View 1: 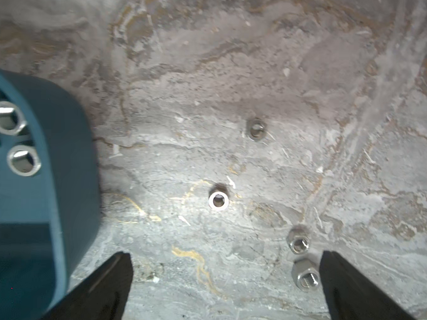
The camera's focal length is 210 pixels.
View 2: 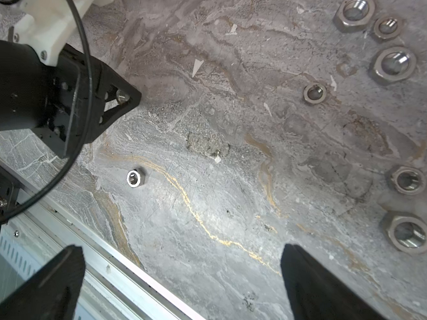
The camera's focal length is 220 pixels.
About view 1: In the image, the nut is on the right.
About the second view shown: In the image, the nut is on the right.
